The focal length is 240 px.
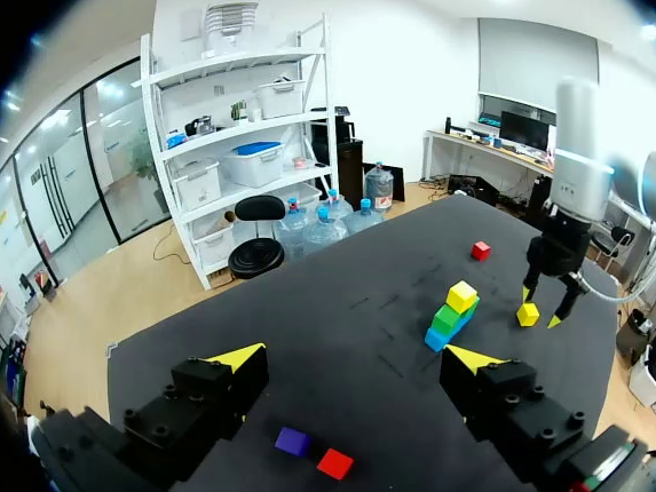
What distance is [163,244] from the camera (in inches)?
85.83

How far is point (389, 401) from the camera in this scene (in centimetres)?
26.1

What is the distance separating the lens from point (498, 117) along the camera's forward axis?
227.0cm

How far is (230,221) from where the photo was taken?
1.434 metres

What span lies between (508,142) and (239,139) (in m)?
2.737

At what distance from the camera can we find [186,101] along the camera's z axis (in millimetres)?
1286

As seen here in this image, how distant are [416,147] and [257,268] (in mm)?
2265

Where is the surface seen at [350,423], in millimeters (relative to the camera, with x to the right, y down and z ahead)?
(23, 222, 241)

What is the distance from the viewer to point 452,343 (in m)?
0.317

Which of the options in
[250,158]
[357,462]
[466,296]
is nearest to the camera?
[357,462]

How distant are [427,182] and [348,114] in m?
1.474

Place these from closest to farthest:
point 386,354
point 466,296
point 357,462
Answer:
point 357,462, point 466,296, point 386,354

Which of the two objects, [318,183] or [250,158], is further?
[318,183]

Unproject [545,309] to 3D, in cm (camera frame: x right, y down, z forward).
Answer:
(43.4, 12.3, 32.4)

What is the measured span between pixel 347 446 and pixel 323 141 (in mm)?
1918

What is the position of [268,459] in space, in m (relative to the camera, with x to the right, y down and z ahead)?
(-0.083, 0.259, 0.203)

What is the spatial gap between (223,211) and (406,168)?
80.26 inches

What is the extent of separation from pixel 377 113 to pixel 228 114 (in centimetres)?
140.2

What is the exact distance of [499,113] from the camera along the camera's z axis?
2.270 m

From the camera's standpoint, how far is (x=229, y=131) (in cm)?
119.9

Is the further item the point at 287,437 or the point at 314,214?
the point at 314,214

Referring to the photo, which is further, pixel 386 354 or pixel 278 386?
pixel 386 354

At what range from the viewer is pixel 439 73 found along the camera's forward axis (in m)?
2.041
